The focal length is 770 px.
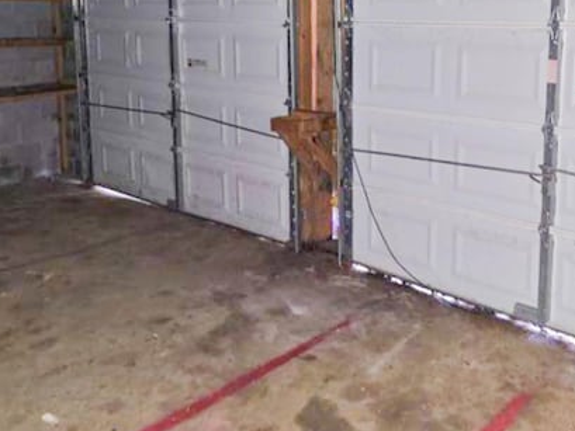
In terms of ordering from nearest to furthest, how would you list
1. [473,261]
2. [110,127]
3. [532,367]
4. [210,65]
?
[532,367] < [473,261] < [210,65] < [110,127]

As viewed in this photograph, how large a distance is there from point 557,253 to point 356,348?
1.12 metres

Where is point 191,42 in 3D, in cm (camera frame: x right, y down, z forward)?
(-71, -130, 586)

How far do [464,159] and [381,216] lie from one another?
74 centimetres

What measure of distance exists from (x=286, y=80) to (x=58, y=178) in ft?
10.8

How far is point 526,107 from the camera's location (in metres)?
3.79

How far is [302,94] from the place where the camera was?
16.8 ft

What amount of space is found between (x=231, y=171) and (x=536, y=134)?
264 centimetres

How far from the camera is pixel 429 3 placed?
162 inches

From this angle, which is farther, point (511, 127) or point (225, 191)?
point (225, 191)

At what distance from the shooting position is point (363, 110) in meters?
4.63

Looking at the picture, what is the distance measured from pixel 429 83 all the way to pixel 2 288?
9.13 feet

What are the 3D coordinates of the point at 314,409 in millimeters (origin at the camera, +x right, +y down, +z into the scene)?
(114, 819, 3275)

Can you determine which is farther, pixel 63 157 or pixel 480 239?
pixel 63 157

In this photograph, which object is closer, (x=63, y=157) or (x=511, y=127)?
(x=511, y=127)

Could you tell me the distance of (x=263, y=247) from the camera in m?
5.44

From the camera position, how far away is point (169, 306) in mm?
4413

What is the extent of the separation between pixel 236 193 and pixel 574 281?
2769mm

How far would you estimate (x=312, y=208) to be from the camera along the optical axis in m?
5.32

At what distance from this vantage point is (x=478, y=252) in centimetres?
419

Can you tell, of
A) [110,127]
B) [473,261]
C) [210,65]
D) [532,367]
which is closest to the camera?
[532,367]

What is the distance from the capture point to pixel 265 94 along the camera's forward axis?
5.39 metres

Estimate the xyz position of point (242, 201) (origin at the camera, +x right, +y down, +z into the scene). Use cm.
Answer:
(-33, -10, 579)
